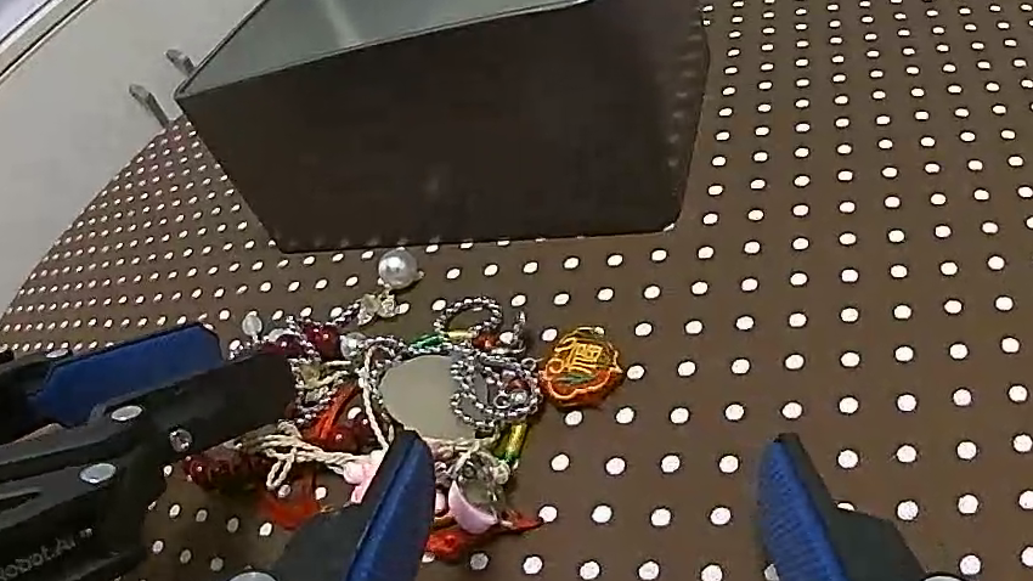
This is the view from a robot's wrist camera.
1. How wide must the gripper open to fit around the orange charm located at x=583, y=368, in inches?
A gripper closing on the orange charm located at x=583, y=368 needs an opening of about 0.7 inches.
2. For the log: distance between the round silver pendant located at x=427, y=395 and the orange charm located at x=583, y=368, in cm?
The straight-line distance between the round silver pendant located at x=427, y=395 and the orange charm located at x=583, y=368 is 3.7 centimetres.
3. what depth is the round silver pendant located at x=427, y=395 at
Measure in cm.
The round silver pendant located at x=427, y=395 appears at a camera distance of 16.9 centimetres.
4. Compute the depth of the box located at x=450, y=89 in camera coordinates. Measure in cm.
Along the camera's viewing axis, the box located at x=450, y=89 is 17.7 centimetres out.
